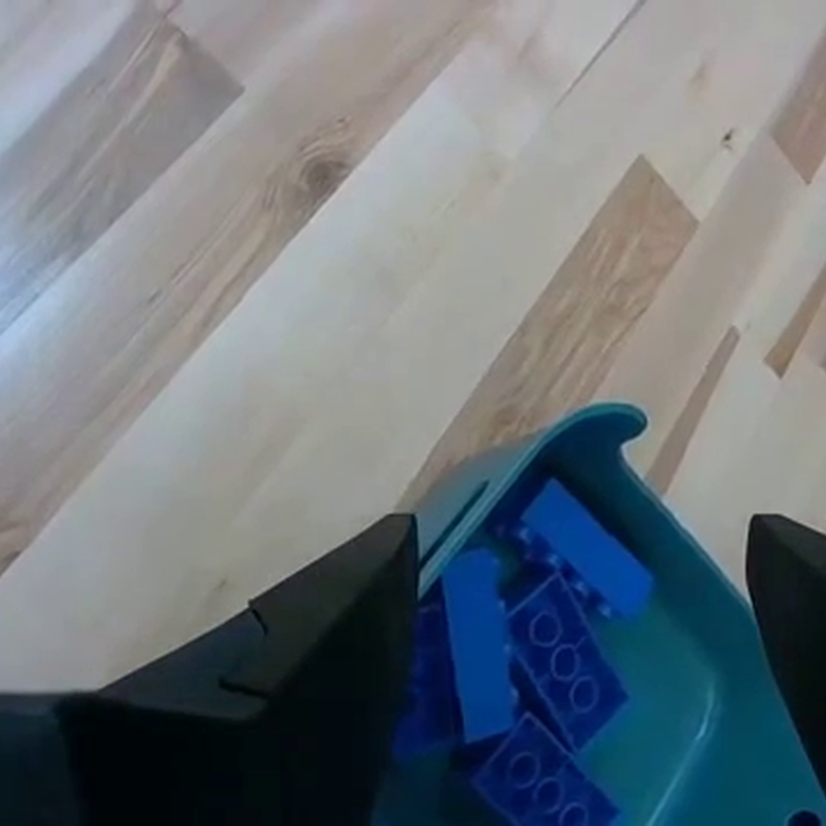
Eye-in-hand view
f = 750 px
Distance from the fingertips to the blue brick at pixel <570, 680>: 183 millimeters.
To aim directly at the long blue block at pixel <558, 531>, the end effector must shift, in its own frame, down.
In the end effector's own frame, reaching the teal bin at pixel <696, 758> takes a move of 73 millimeters right, 198 millimeters down and 161 millimeters forward.
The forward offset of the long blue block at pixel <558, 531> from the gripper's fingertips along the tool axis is 141 millimeters.
